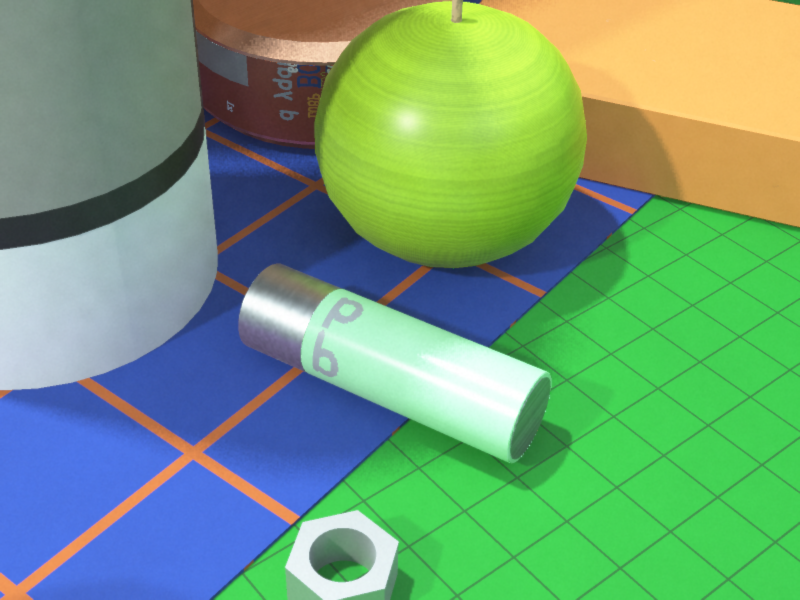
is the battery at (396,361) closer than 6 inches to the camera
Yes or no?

No.

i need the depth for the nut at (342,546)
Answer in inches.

Close to 9.0 inches.

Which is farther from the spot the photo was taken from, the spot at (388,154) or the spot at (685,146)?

The spot at (685,146) sits farther back.

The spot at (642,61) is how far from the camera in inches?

13.2 inches or so.

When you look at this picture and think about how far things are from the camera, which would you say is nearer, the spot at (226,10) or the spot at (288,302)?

The spot at (288,302) is in front.

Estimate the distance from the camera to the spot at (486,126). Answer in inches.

Somewhere near 10.3 inches.

